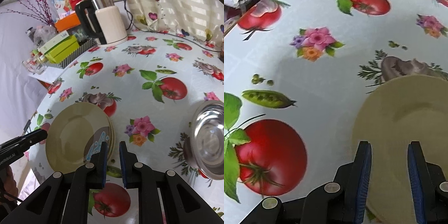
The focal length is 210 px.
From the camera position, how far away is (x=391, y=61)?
229 millimetres

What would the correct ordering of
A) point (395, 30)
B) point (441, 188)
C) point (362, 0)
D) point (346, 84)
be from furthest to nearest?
point (362, 0) → point (395, 30) → point (346, 84) → point (441, 188)

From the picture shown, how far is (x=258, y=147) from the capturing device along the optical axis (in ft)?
0.566

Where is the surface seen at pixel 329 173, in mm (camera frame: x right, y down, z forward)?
(-7, 51, 169)

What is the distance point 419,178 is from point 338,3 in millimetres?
264

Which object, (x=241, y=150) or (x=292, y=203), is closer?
(x=292, y=203)

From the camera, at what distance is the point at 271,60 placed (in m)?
0.213

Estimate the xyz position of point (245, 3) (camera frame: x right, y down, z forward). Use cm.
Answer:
(-15.6, -16.3, 27.4)

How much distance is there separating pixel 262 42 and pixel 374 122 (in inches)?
6.28

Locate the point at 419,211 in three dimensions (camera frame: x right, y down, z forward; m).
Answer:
(0.031, 0.040, 0.070)

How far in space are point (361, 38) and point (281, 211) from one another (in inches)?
8.50

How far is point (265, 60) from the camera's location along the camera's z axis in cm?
21.2

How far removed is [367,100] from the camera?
16.5 cm

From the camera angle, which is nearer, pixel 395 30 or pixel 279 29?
pixel 279 29

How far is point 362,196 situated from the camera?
8.5 cm

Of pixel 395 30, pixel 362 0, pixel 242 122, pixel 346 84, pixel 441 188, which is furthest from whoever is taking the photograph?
pixel 362 0

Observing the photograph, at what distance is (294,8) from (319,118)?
164 mm

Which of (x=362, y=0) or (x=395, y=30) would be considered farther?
(x=362, y=0)

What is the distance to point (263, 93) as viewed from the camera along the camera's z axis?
19.5cm

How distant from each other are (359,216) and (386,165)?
0.260ft

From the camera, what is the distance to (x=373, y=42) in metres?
0.240

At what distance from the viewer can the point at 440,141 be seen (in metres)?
0.167

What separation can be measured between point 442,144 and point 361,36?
0.522ft
